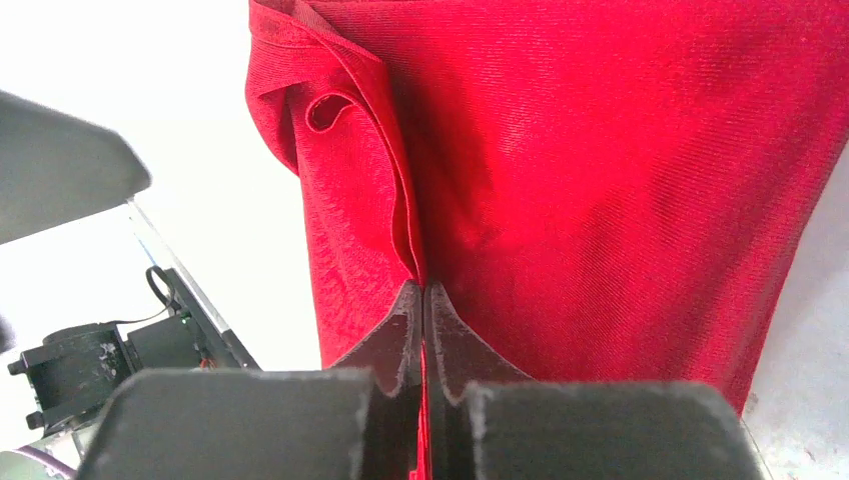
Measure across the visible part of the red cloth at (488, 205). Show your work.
True size: about 14.8 cm
Opposite edges: (304, 205), (813, 205)
Size in pixels = 813 - 304 = 509 px
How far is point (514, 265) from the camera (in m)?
0.121
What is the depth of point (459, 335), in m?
0.096
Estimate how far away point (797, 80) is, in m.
0.069
